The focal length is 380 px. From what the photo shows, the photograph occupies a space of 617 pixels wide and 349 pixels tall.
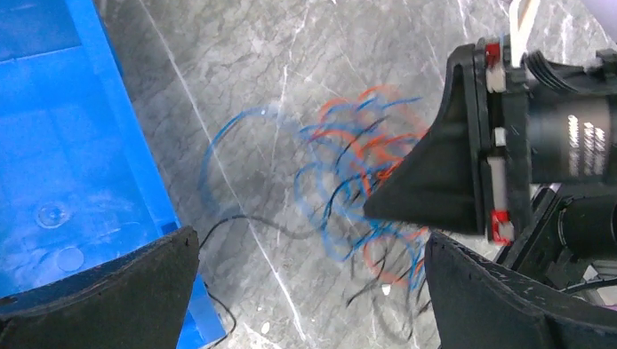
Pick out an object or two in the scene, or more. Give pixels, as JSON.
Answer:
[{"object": "cables", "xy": [351, 176]}]

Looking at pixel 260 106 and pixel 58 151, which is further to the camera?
pixel 260 106

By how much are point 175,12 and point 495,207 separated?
279 millimetres

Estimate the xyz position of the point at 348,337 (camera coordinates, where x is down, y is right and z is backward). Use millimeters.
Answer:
(134, 33, -308)

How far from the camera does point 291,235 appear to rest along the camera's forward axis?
0.309 metres

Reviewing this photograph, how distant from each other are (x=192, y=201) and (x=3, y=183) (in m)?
0.120

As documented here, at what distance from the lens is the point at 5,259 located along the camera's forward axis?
0.254m

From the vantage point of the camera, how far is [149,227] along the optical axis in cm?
28.0

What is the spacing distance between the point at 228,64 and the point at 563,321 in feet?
0.995

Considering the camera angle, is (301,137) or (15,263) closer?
(15,263)

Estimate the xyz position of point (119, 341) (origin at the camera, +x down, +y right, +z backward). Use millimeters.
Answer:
(40, -46, -93)

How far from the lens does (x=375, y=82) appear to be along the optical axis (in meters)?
0.355

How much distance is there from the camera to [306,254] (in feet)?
1.017

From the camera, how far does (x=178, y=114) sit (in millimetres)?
303

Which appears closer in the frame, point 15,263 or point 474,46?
point 474,46

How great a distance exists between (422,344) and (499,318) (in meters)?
0.276

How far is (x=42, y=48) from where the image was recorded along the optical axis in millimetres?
275

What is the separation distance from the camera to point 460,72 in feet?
0.603
